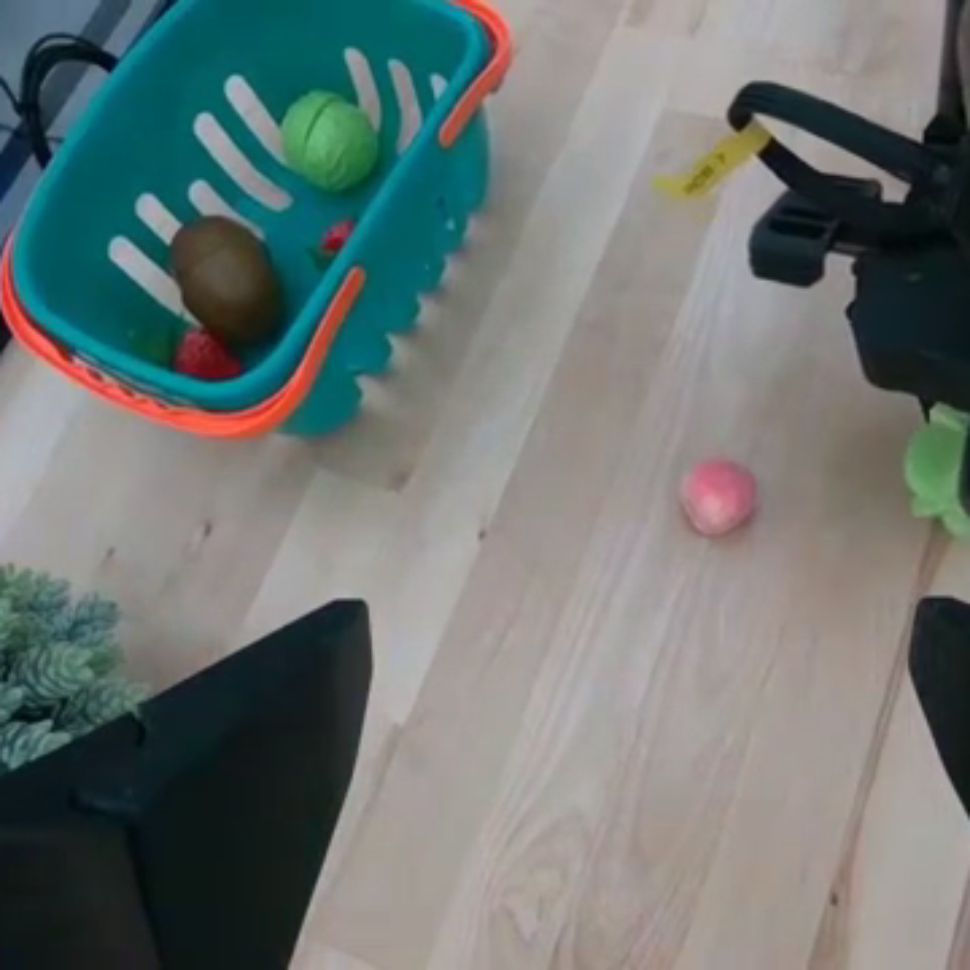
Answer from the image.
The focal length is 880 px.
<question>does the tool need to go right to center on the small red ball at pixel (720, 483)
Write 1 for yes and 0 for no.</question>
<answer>1</answer>
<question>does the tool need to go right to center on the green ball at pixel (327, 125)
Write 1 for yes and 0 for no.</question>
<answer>0</answer>
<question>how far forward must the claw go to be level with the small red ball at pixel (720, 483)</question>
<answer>25.8 centimeters.</answer>
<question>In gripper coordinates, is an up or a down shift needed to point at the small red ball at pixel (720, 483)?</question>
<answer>Down.</answer>
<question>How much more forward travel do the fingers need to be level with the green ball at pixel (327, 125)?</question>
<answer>38.7 centimeters.</answer>
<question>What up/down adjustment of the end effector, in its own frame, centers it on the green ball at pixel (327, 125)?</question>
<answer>8.1 centimeters up.</answer>
